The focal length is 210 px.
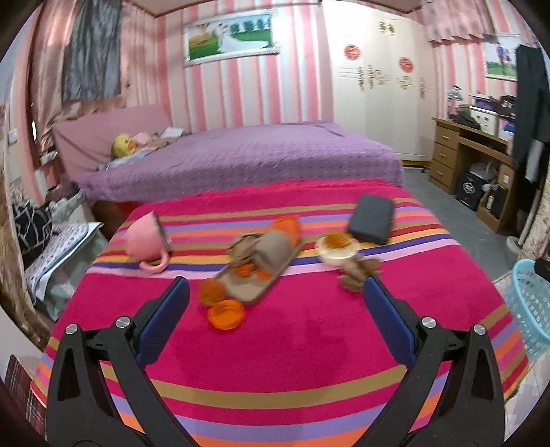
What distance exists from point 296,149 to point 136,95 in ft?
7.558

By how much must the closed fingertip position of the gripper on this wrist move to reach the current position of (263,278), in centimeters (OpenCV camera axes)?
(-1.5, 4.6, 15.2)

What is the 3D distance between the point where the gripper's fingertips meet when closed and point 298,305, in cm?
13.4

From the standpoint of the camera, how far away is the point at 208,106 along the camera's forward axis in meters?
2.560

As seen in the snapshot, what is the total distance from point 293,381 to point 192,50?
3.361 metres

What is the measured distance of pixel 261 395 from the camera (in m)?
0.147

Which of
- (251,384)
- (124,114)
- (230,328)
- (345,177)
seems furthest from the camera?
(124,114)

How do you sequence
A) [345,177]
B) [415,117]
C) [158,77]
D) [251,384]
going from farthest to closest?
[158,77]
[415,117]
[345,177]
[251,384]

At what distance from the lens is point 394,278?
25.6 centimetres

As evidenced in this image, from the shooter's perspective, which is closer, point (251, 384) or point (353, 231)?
point (251, 384)

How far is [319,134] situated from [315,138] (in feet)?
0.605

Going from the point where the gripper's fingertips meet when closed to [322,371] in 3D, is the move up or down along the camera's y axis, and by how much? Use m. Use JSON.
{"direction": "down", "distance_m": 0.114}

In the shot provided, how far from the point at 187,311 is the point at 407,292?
289 mm

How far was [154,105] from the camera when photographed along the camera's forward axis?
2.242 metres

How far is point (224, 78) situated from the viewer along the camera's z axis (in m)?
2.369

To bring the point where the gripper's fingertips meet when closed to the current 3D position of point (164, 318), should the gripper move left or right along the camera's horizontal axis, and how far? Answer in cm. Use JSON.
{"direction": "left", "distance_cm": 4.9}

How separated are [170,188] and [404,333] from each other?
1.175m

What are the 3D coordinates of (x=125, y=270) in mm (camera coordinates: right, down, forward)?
(-261, 89, 296)

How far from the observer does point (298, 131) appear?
165.5 centimetres

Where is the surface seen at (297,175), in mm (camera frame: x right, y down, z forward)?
(113, -214, 1039)

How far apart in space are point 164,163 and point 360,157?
1.117 metres

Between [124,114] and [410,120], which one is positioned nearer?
[124,114]

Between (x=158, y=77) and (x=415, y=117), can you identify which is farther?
(x=158, y=77)

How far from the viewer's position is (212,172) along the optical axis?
1016 mm

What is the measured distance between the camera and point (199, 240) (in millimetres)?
364

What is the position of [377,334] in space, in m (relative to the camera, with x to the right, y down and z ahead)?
(0.114, 0.128, 0.191)

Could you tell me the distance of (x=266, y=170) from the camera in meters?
1.022
